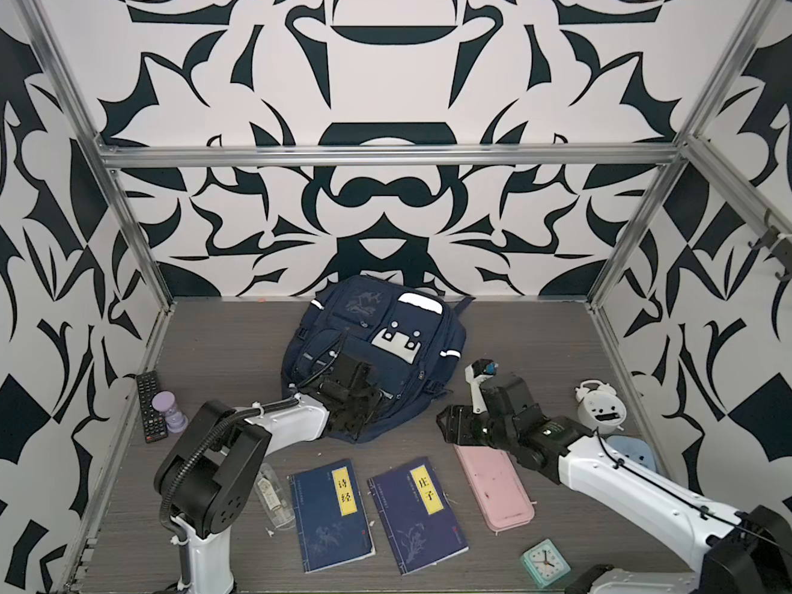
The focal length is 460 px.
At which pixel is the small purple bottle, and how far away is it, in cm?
(165, 403), 92.2 cm
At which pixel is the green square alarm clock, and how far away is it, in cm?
(544, 561), 80.4 cm
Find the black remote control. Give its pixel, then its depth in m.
(148, 382), 1.040 m
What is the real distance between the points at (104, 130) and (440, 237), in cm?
77.1
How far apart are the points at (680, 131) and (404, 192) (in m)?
0.572
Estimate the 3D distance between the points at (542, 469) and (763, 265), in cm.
56.1
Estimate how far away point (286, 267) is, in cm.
121.1
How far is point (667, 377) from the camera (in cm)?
101.2
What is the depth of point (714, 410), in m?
0.872
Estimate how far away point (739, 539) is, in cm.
45.5
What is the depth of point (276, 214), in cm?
109.5
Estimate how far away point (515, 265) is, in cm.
121.0
